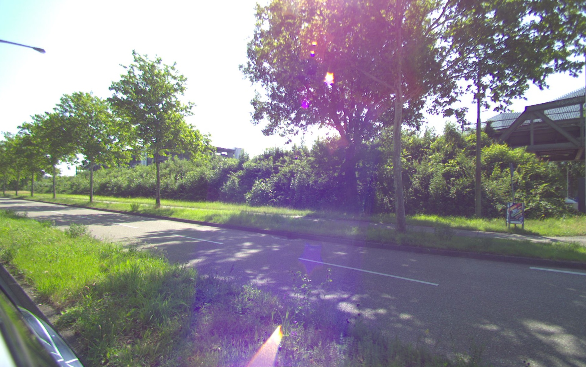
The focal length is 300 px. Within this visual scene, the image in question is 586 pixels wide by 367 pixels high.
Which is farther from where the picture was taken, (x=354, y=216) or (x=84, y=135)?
(x=84, y=135)

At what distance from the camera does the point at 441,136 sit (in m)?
23.6

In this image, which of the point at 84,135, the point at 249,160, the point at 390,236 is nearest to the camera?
the point at 390,236

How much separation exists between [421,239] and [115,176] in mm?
67075

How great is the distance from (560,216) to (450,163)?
23.7ft

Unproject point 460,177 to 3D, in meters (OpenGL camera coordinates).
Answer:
(11.25, 0.33, -19.91)

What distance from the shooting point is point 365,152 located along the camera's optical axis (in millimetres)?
20888

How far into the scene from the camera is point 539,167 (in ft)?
67.9

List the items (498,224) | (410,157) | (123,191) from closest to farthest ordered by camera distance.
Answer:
(498,224) → (410,157) → (123,191)

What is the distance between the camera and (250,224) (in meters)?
13.8

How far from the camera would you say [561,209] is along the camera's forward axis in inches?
677

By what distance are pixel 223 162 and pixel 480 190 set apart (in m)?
33.1

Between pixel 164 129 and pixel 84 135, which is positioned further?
pixel 84 135

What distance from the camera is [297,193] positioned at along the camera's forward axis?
27504 millimetres

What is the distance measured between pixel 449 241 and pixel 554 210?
12147 mm

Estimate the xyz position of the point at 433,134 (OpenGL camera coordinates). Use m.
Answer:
(12.57, 4.07, -26.42)

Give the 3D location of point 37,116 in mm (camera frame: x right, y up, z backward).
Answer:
(-34451, 8840, -41904)

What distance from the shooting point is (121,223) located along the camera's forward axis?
15.2 m

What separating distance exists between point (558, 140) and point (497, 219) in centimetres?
1271

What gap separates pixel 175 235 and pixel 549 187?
20762 mm

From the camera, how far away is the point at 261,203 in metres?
29.8

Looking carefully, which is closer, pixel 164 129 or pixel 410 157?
pixel 164 129

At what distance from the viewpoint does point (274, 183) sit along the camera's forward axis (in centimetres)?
3089
